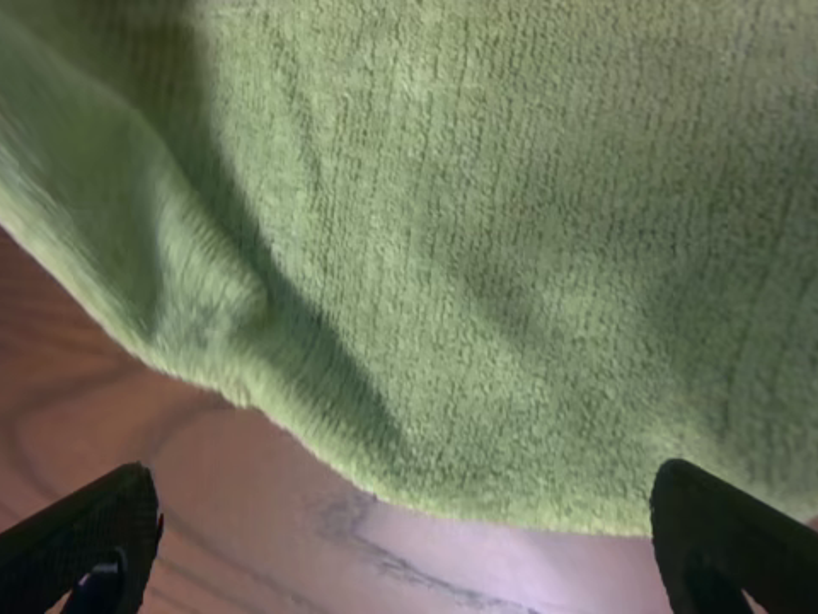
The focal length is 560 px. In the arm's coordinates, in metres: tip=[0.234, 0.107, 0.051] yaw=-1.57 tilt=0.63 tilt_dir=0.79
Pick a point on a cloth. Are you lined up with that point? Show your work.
Cloth: at (489, 227)
Going straight down, the gripper lands at: (494, 437)
Gap right in the picture ≈ -0.003 m
Gap up in the picture ≈ 0.056 m
Picture right, in the arm's axes = (cos(yaw), sin(yaw)) = (cos(-1.57), sin(-1.57)) = (0.001, -1.000)
Picture up, in the arm's axes = (-sin(yaw), cos(yaw)) = (1.000, 0.001)
Move = gap right × picture right + gap up × picture up = -0.003 × (0.001, -1.000) + 0.056 × (1.000, 0.001) = (0.056, 0.003) m
Target = tip + move = (0.234, 0.107) + (0.056, 0.003) = (0.290, 0.110) m
Length of the move = √(0.056² + 0.003²) = 0.056 m
Lined up (within 0.02 m)? 0.056 ≥ 0.02, so no
